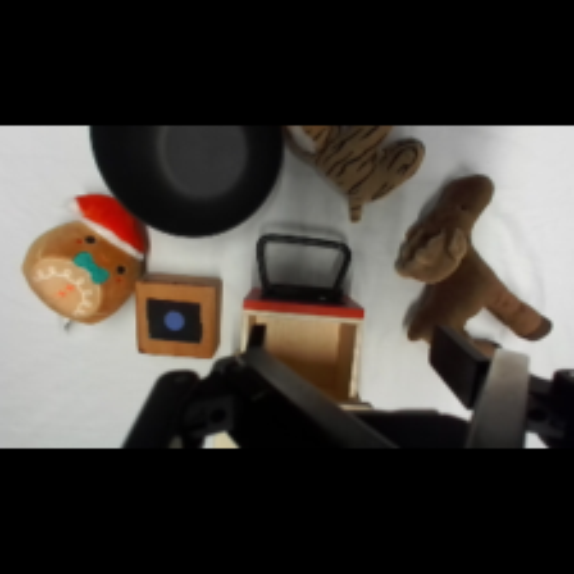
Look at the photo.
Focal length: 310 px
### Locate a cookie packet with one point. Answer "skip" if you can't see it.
skip

### At what distance from the camera does the black bowl @ column 188, row 175 appear? Answer "skip" if you can't see it.
35.2 centimetres

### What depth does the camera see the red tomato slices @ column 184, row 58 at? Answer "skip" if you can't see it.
skip

### Estimate, in the real 3D scene, the distance from the spot at pixel column 534, row 167 to the gingerbread plush @ column 83, row 265. Answer "skip" if you can't see it.
50.2 centimetres

### How far away does the striped plush @ column 365, row 160 sit from the point where this was shot? Answer "skip" if you can't see it.
30.3 centimetres

### What is the distance between the camera and the spot at pixel column 1, row 380?
41.7 centimetres

### Could you check if the drawer @ column 311, row 349 is closer to the camera than 50 centimetres? (Y/N)
Answer "skip" if you can't see it.
Y

